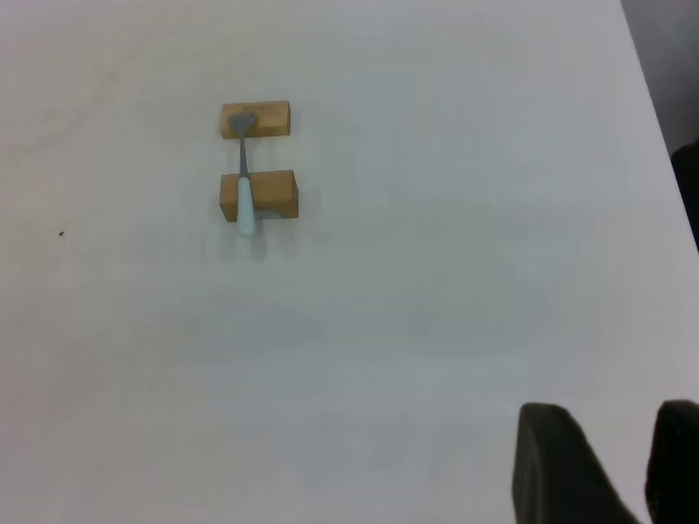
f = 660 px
Give me the depth of the spoon at (246, 197).
Answer:
54.1cm
What's the camera's distance to the spot at (97, 34)?
Answer:
68.3cm
Camera distance of the spot at (241, 202)?
Answer:
54.0cm
Can you tell how far the spot at (493, 445) is from the camera?
Answer:
46.2cm
